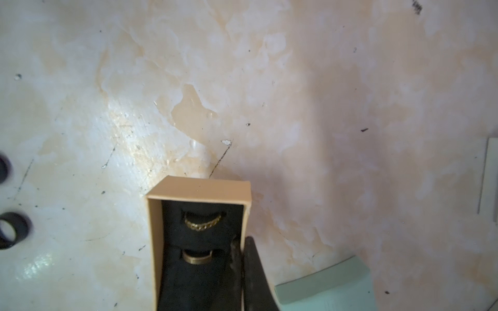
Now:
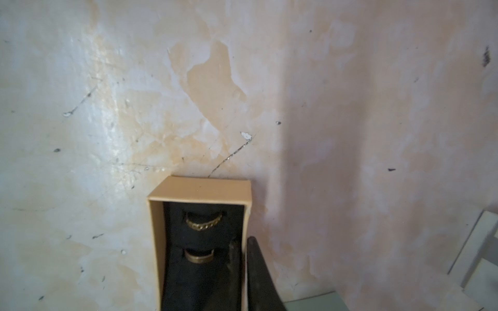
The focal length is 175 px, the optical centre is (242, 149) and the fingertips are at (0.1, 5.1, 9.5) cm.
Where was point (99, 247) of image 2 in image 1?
[145, 257]
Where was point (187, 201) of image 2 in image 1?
[185, 200]
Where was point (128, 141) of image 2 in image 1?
[145, 172]
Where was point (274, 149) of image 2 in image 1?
[252, 145]
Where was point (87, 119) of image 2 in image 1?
[116, 166]
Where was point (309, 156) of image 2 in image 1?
[282, 142]
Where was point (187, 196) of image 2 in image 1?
[186, 195]
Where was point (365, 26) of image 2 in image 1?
[292, 29]
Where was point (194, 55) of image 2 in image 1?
[172, 99]
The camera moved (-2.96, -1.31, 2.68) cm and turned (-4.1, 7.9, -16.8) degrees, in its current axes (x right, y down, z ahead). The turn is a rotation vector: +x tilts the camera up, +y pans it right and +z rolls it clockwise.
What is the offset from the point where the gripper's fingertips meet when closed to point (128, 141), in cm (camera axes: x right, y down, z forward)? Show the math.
In image 1: (145, 172)
Lens distortion: small
With the camera's turn undone = (145, 172) rotated by (4.1, -7.9, 16.8) degrees = (110, 126)
Parallax in x = 110 - 128 = -18 px
Pixels from centre = 110 - 242 = -132 px
Depth = (focal length · move right - pixels from centre · move ahead) / parallax = (175 · (-2.96) - (-132) · 2.68) / (-18) = (-518 - (-353.76)) / (-18) = -164.24 / (-18) = 9.1 cm
Right of the camera = (x - centre x) · depth / focal length = (128 - 242) · 9.1 / 175 = -5.9 cm
Down from the camera = (y - centre y) · depth / focal length = (141 - 149) · 9.1 / 175 = -0.4 cm
Offset = (right, down, depth) - fingertips = (-5.9, -0.4, 9.1) - (0.1, 5.1, 9.5) = (-6.0, -5.5, -0.4) cm
If I closed now, would that point be between the fingertips? no
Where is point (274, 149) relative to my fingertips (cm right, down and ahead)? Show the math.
In image 1: (252, 145)
Lens distortion: small
With the camera's turn undone = (252, 145) rotated by (4.1, -7.9, 16.8) degrees = (231, 132)
Parallax in x = 231 - 274 = -43 px
Pixels from centre = 231 - 242 = -11 px
Depth = (focal length · move right - pixels from centre · move ahead) / parallax = (175 · (-2.96) - (-11) · 2.68) / (-43) = (-518 - (-29.48)) / (-43) = -488.52 / (-43) = 11.4 cm
Right of the camera = (x - centre x) · depth / focal length = (274 - 242) · 11.4 / 175 = 2.1 cm
Down from the camera = (y - centre y) · depth / focal length = (149 - 149) · 11.4 / 175 = 0.0 cm
Offset = (right, down, depth) - fingertips = (2.1, 0.0, 11.4) - (0.1, 5.1, 9.5) = (2.0, -5.1, 1.9) cm
If I closed now, would that point be between the fingertips? no
